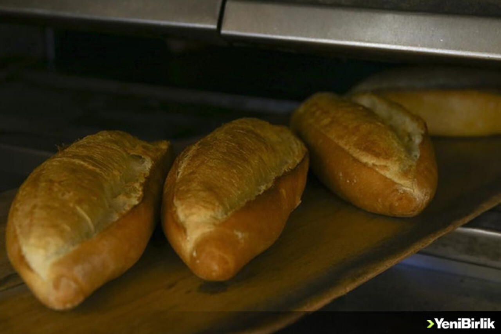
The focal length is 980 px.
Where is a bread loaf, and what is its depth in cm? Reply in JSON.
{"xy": [86, 215], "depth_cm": 78.9}
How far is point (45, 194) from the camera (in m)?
0.794
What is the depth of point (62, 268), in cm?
75.8
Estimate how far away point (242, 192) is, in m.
0.851
